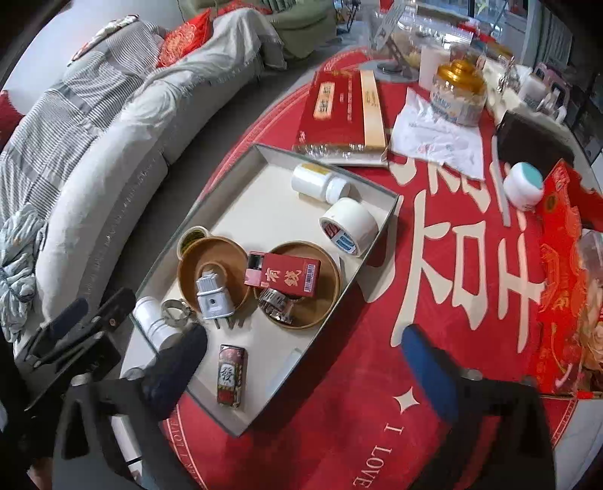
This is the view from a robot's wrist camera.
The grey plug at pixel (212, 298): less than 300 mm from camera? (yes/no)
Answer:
yes
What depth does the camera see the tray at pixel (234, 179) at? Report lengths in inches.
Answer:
around 11.4 in
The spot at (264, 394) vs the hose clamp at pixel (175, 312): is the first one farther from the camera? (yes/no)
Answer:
no
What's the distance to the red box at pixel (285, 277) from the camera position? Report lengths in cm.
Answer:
around 20.1 cm
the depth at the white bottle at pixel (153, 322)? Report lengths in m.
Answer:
around 0.207 m
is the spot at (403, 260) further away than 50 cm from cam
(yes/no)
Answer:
no
